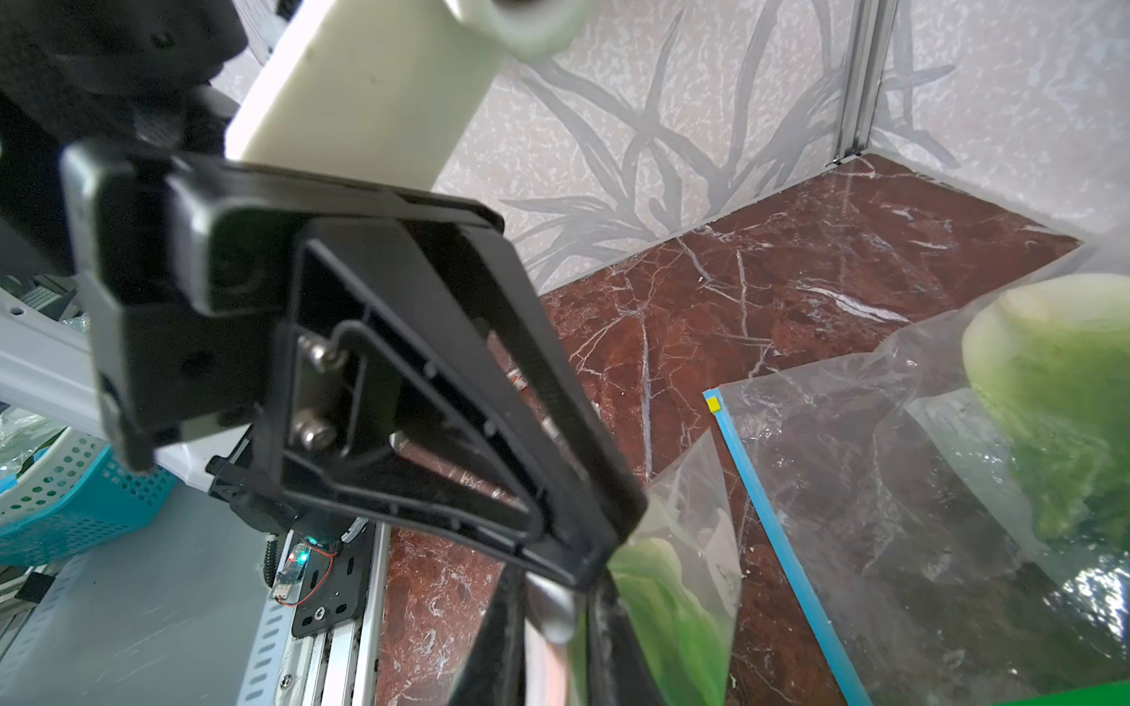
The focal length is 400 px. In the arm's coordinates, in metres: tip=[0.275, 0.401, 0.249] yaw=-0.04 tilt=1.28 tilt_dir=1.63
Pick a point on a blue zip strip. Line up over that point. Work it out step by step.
Blue zip strip: pixel (768, 518)
Going straight down, the gripper lands at: (554, 582)
Offset right in the picture: about 0.096 m
Offset up in the picture: about 0.105 m
Picture right, in the arm's axes = (cos(yaw), sin(yaw)) = (cos(-0.04), sin(-0.04)) = (0.999, -0.040)
Picture up, in the arm's axes = (-sin(yaw), cos(yaw)) = (0.040, 0.999)
Move = offset right * picture right + offset up * picture up = 0.096 * (0.999, -0.040) + 0.105 * (0.040, 0.999) = (0.100, 0.101) m
Target = tip + move = (0.275, 0.401) + (0.100, 0.101) = (0.375, 0.502) m
Length of the move = sqrt(0.100^2 + 0.101^2) = 0.142 m
Lined up before moving (within 0.02 m)? 0.142 >= 0.02, so no
